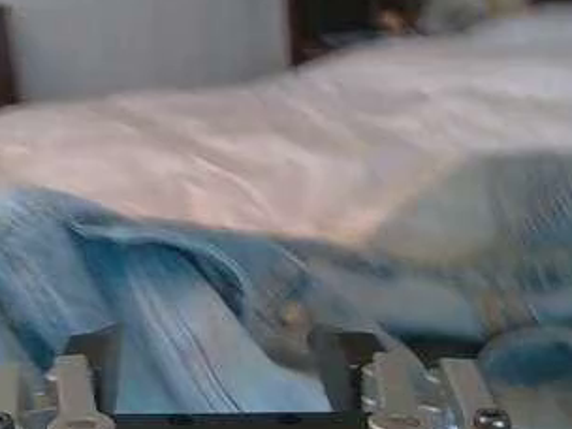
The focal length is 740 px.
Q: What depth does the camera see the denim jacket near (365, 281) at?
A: Roughly 48.8 cm
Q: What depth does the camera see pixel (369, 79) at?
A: Roughly 165.6 cm
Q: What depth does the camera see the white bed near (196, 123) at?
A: Roughly 131.0 cm
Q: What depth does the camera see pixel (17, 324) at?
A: Roughly 31.6 cm
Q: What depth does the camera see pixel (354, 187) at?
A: Roughly 86.8 cm
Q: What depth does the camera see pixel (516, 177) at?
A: Roughly 57.5 cm
